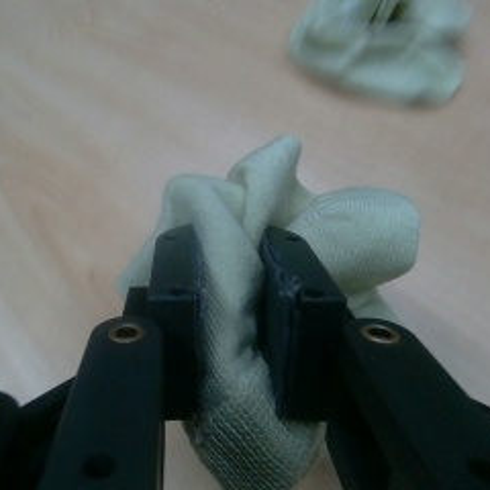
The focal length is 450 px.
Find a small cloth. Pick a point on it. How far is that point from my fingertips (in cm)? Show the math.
Where the fingertips would meet: at (218, 270), depth ≈ 11.2 cm
Small cloth: at (376, 45), depth ≈ 22.5 cm
Ahead = object depth - fingertip depth = 22.5 - 11.2 = 11.3 cm
Right of the fingertips ≈ 9.0 cm
Down from the fingertips ≈ -10.8 cm
Distance = √(ahead² + right² + down²) = √(11.3² + 9.0² + (-10.8)²) = 18.0 cm
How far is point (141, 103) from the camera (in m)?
0.258
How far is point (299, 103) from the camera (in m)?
0.242
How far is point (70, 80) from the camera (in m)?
0.279
